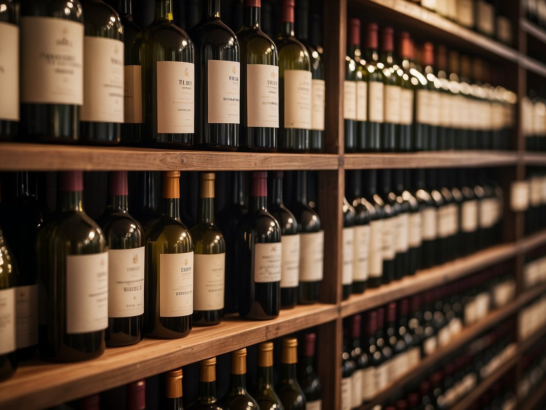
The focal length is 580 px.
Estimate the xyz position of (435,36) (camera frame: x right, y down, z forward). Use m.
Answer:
(0.61, -0.63, 2.18)

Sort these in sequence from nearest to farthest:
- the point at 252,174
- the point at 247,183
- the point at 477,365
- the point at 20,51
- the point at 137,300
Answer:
the point at 20,51, the point at 137,300, the point at 252,174, the point at 247,183, the point at 477,365

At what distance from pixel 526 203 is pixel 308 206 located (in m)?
1.66

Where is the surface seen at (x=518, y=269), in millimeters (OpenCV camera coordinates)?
(1166, 305, 2751)

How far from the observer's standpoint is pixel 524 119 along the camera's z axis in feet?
9.04

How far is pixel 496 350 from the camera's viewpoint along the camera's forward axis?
2.71 meters

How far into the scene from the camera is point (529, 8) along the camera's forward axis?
116 inches

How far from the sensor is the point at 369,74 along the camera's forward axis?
1.70m

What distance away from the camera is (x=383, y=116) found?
5.80ft

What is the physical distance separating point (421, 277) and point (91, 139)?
1.32 meters

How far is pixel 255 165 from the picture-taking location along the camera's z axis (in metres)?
1.23

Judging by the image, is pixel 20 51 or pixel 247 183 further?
pixel 247 183

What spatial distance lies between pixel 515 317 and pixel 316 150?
6.06 feet

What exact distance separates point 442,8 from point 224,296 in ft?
4.45

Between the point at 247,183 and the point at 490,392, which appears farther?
the point at 490,392

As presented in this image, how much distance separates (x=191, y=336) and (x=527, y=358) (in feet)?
8.58

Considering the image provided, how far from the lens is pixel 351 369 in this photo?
171cm

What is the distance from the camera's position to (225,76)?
118cm

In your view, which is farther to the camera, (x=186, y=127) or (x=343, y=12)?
(x=343, y=12)

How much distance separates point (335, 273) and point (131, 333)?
636mm

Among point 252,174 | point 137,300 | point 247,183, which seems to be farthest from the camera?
point 247,183

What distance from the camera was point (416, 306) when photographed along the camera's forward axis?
79.3 inches

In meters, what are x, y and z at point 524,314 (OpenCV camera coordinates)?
(1.27, 0.55, 2.94)
